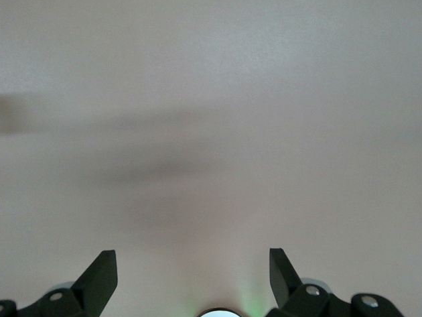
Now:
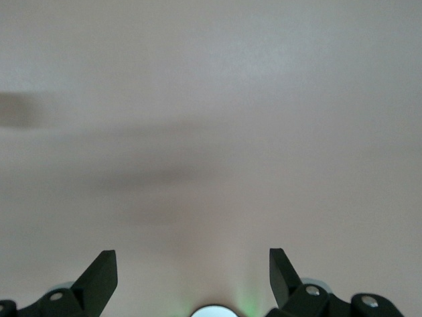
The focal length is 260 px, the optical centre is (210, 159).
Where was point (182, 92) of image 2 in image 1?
[179, 89]
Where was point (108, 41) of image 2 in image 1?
[96, 35]
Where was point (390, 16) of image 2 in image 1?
out of view
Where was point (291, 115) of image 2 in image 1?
[296, 111]
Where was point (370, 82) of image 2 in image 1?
[380, 73]
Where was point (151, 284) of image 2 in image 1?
[152, 290]
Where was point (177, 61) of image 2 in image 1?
[172, 56]
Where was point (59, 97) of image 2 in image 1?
[46, 98]
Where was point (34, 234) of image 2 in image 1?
[28, 243]
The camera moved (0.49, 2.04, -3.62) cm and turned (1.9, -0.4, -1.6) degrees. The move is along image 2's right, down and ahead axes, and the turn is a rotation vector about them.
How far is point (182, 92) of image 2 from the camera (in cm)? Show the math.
Match in image 1: (179, 89)
Lens distortion: small
Corrected for the turn = (179, 89) rotated by (-1.9, 0.4, 1.6) degrees = (183, 97)
Parallax in y = 97 − 92 = 5 px, too small to triangulate
Estimated depth ≈ 55.9 cm
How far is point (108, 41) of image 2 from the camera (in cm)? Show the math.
Match in image 1: (96, 35)
Lens distortion: small
Corrected for the turn = (96, 35) rotated by (-1.9, 0.4, 1.6) degrees = (103, 43)
Parallax in x = 103 − 108 = -5 px, too small to triangulate
Estimated depth ≈ 53.5 cm
